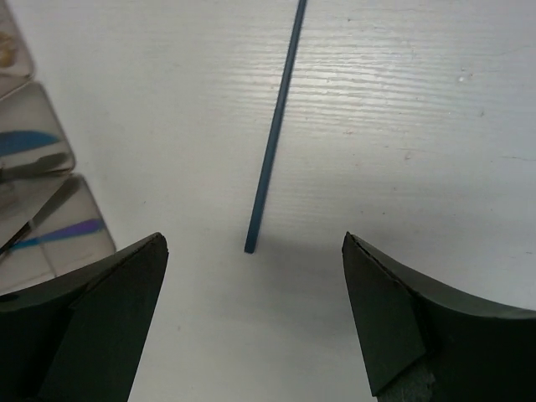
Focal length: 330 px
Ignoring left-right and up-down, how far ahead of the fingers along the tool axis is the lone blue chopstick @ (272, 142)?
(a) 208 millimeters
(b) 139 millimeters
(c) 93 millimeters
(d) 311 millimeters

c

